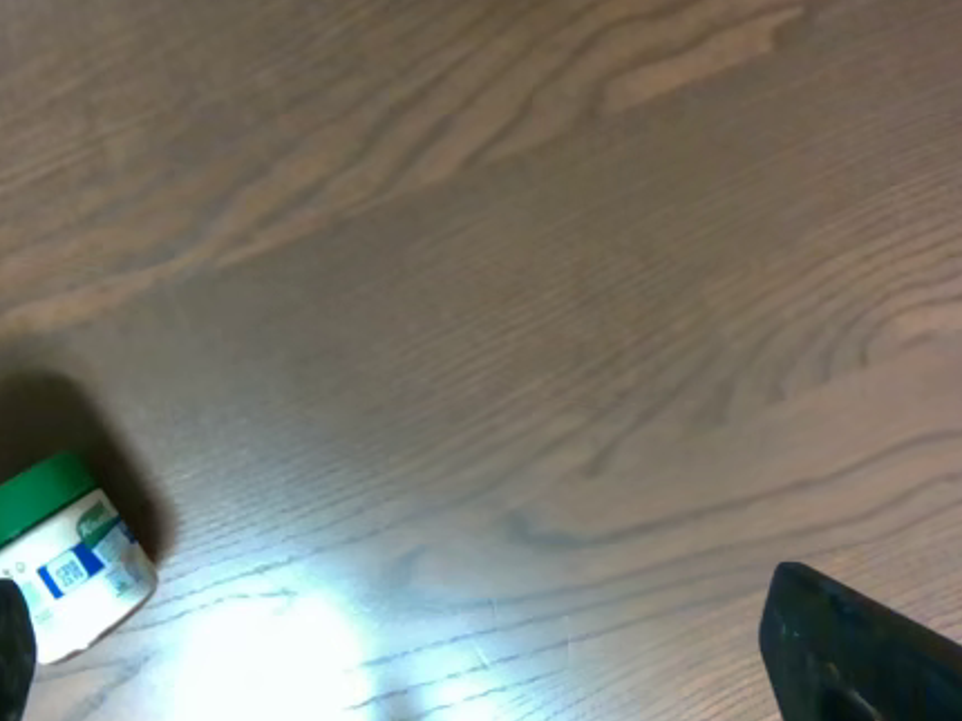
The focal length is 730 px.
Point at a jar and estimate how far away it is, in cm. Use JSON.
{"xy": [43, 534], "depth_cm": 32.3}
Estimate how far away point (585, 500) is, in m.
0.40
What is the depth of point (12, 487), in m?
0.33
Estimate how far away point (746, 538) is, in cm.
40.6
